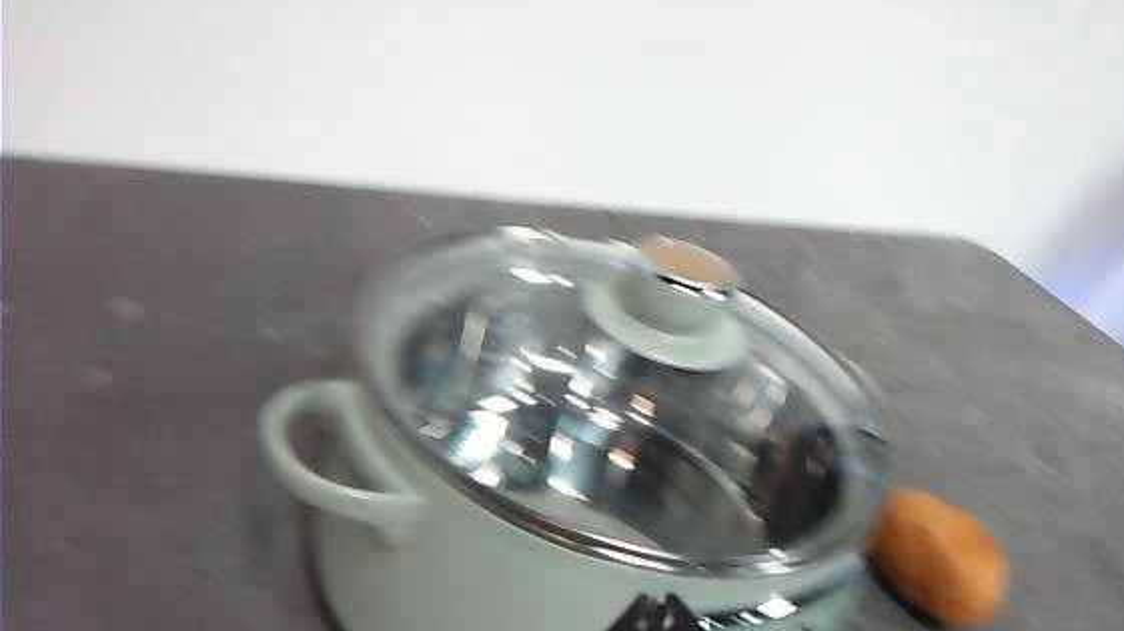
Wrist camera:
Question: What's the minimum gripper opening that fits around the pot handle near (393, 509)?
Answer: Looks like 1.4 in.

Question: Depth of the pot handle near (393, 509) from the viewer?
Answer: The pot handle near (393, 509) sits about 12.4 in away.

